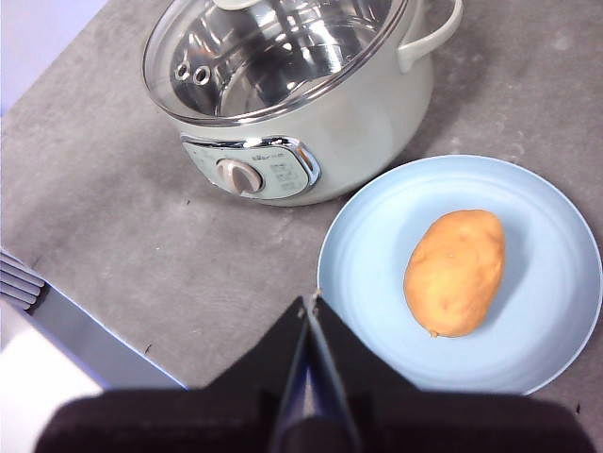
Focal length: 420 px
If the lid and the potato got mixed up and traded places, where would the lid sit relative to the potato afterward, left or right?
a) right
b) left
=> a
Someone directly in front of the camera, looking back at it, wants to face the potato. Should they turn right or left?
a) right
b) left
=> b
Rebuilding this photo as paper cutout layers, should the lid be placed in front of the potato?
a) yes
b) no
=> b
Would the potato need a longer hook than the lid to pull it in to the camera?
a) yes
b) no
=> b
